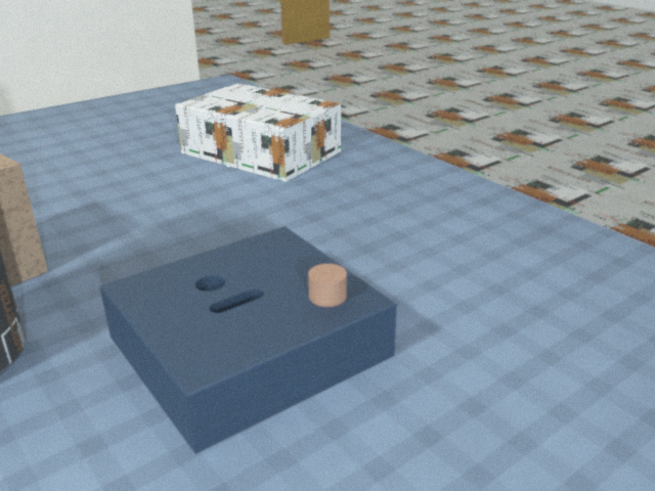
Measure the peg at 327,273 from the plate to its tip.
1 cm.
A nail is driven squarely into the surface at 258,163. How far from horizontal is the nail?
0 degrees.
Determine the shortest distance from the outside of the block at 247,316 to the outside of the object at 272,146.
12 cm.
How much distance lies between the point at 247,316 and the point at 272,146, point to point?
20 cm.
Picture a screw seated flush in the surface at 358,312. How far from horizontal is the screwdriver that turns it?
89 degrees.
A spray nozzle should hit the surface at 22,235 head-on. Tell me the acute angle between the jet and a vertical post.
90 degrees.
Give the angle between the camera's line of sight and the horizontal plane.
29 degrees.
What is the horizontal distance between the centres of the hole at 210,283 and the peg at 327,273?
5 cm.
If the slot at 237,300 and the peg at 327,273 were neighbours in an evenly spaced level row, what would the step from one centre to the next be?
4 cm.
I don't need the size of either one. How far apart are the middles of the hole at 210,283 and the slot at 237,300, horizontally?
2 cm.
